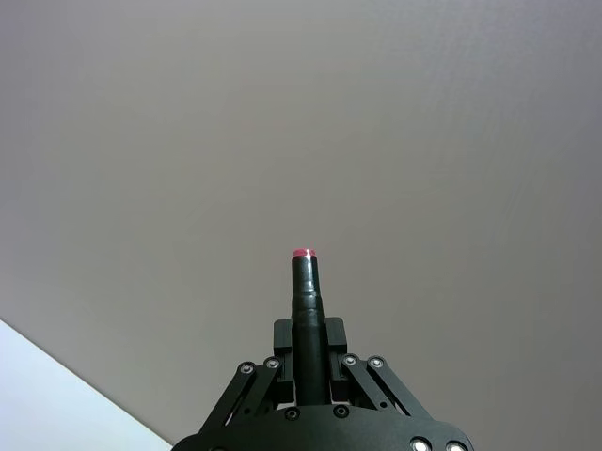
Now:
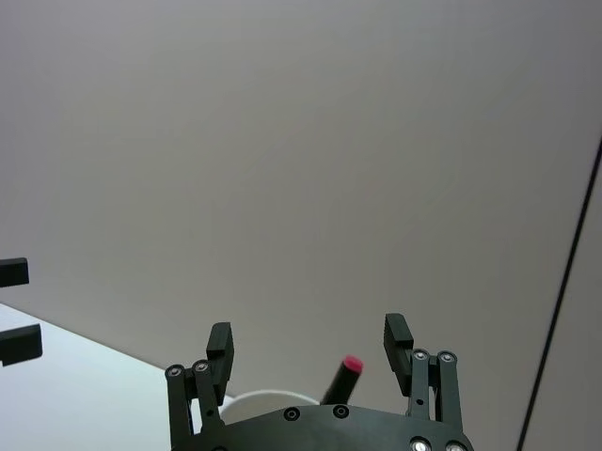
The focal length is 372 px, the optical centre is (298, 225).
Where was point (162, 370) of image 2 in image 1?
[125, 411]
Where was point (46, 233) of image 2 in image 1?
[32, 219]
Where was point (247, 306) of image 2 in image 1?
[246, 355]
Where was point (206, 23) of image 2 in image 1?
[264, 12]
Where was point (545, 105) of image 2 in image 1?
out of view
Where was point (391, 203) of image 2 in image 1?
[457, 263]
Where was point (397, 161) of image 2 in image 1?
[474, 211]
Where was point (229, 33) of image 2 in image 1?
[290, 26]
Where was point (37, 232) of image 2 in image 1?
[22, 215]
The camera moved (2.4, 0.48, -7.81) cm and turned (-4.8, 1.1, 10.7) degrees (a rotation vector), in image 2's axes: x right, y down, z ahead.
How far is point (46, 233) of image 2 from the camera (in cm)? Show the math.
Same point in image 1: (32, 219)
Lens distortion: small
Corrected for the turn = (32, 219) rotated by (4.8, -1.1, -10.7) degrees = (22, 239)
Shift in x = 22 - 46 = -24 px
Pixels from centre = 22 - 298 = -276 px
Depth = (focal length * move right - pixels from centre * move ahead) / shift = (372 * 2.4 - (-276) * (-7.81)) / (-24) = (892.8 - 2155.56) / (-24) = -1262.76 / (-24) = 52.6 cm
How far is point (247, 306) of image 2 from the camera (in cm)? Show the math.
Same point in image 1: (246, 355)
Lens distortion: small
Corrected for the turn = (246, 355) rotated by (4.8, -1.1, -10.7) degrees = (262, 329)
Shift in y = 329 - 306 = 23 px
Pixels from centre = 329 - 225 = 104 px
Depth = (focal length * move down - pixels from centre * move ahead) / shift = (372 * 0.48 - 104 * (-7.81)) / 23 = (178.56 - (-812.24)) / 23 = 990.8 / 23 = 43.1 cm
